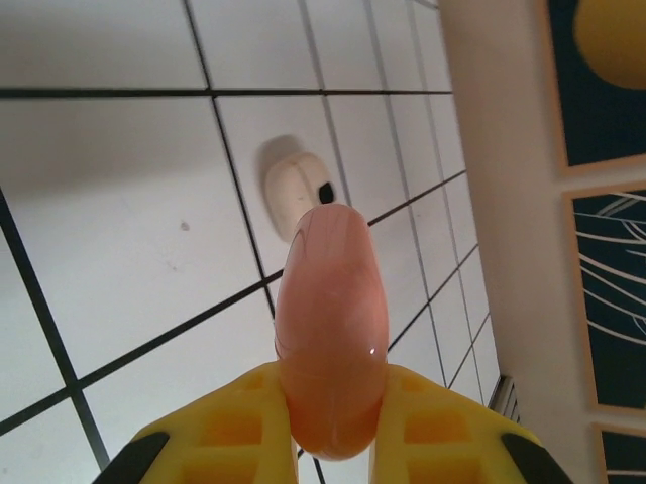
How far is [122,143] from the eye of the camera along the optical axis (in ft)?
0.520

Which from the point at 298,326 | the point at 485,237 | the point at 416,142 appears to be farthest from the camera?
the point at 485,237

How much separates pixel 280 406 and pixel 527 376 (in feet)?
2.197

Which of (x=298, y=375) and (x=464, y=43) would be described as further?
(x=464, y=43)

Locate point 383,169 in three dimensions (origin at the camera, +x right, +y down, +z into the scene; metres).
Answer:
(0.052, -0.062, 0.334)

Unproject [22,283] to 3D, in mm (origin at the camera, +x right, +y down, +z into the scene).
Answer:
(-97, 13, 128)

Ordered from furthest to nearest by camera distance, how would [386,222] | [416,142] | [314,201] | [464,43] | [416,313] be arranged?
[464,43] → [416,142] → [416,313] → [386,222] → [314,201]

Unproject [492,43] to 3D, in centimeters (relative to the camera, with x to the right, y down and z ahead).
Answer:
(22.3, -26.2, 51.6)

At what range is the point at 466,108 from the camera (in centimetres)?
55.4

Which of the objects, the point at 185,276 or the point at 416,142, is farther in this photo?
the point at 416,142

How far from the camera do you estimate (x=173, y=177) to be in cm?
17.6

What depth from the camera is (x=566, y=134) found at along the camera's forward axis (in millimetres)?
503

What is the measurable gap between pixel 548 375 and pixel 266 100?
1.981ft

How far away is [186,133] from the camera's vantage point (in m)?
0.183

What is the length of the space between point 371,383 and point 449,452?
0.055 feet

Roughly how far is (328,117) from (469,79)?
358mm

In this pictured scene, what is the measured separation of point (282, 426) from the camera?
0.065m

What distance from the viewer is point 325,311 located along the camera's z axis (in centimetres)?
6.8

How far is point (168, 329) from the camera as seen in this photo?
0.168 meters

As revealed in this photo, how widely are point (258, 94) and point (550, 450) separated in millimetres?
714

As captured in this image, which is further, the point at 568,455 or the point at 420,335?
the point at 568,455

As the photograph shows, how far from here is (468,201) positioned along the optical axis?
0.521 meters

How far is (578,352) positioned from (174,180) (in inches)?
24.31
